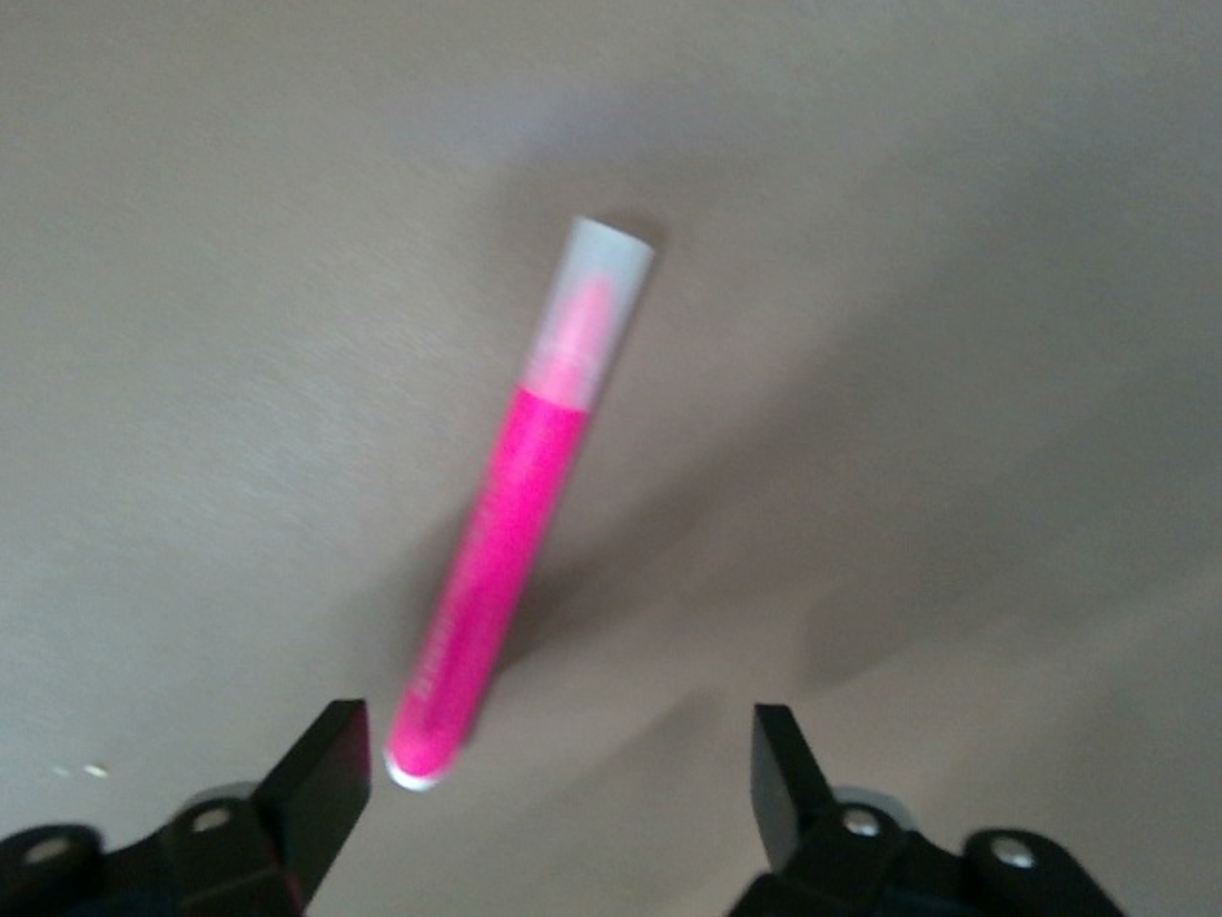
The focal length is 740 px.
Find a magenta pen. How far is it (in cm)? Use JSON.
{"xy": [604, 266], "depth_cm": 14.2}
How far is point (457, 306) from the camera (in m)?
0.147
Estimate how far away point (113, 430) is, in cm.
15.3
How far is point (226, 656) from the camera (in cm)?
16.5
